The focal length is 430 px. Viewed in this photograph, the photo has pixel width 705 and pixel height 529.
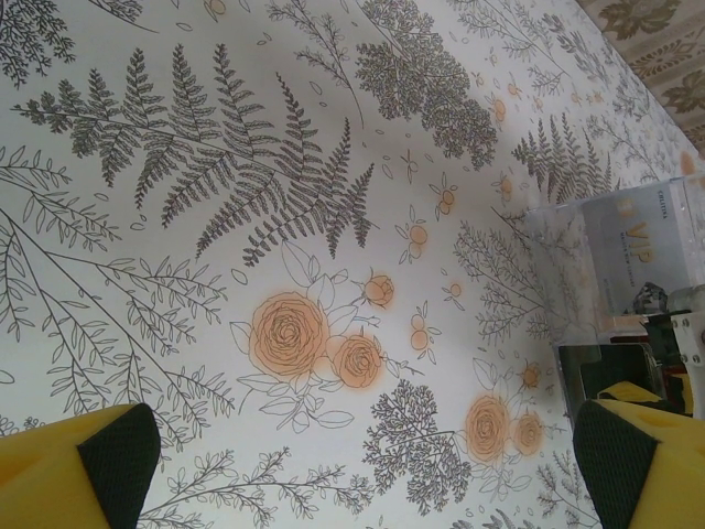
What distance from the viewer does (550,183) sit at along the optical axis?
1.109ft

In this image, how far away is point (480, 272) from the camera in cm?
28.1

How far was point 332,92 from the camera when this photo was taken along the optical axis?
234mm

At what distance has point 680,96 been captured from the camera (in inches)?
19.56

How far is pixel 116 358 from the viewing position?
16.4 centimetres

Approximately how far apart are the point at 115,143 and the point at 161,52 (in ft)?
0.16

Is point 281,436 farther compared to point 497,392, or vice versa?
point 497,392

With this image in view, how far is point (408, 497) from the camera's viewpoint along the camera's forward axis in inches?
9.03

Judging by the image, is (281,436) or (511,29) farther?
(511,29)

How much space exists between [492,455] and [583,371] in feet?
0.31

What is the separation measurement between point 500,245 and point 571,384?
0.383ft

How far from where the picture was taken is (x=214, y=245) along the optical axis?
0.622ft

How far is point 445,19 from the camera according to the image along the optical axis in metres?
0.29

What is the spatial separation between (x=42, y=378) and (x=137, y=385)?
0.102 ft

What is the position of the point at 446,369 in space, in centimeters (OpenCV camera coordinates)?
(5.4, 6.2, 25.5)

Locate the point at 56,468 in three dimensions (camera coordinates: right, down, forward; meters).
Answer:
(-0.046, 0.031, 0.065)

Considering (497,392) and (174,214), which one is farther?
(497,392)

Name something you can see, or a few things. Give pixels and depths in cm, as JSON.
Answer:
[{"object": "flowered table", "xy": [275, 165], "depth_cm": 21.1}]
